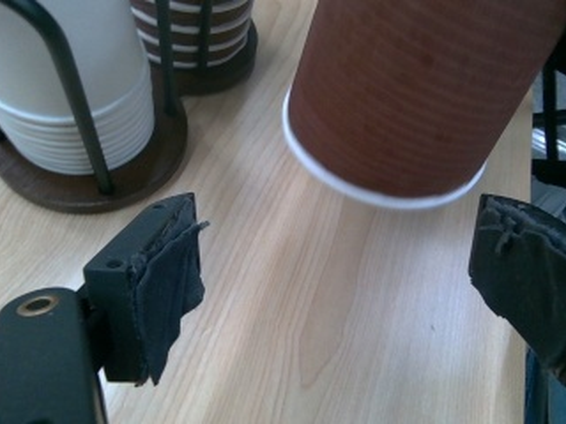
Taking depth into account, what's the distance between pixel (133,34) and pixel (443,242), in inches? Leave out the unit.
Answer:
8
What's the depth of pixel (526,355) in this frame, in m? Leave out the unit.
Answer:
0.23
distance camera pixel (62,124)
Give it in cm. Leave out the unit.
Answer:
17
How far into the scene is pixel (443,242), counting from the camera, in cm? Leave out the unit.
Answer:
25
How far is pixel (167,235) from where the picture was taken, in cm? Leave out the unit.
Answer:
8
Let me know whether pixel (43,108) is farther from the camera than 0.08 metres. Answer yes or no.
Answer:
Yes
